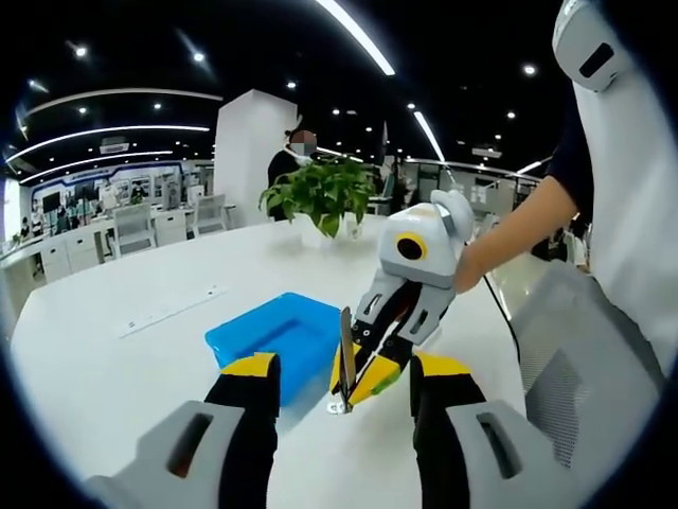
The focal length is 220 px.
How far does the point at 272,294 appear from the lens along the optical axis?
45.3cm

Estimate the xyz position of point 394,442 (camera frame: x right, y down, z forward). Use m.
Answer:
(0.050, 0.181, 0.156)

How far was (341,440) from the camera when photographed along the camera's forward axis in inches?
6.32

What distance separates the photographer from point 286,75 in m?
2.52

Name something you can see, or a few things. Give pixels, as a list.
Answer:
- tweezers (345, 355)

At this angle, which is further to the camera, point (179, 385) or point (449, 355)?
point (449, 355)

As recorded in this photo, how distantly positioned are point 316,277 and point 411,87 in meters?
3.76

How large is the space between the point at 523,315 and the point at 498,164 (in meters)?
6.06

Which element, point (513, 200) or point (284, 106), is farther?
point (513, 200)

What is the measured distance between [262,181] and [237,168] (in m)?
0.45

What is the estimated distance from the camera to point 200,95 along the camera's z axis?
8.029 ft

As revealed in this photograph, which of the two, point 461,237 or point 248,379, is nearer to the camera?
point 248,379

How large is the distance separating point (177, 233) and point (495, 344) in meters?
2.81

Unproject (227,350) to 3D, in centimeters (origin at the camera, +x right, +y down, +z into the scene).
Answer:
(-15.4, 12.5, 24.8)

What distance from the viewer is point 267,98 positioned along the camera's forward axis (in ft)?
9.00

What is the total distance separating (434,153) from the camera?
503.2 centimetres

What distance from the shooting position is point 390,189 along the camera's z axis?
2.05m

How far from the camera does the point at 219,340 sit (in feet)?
0.79
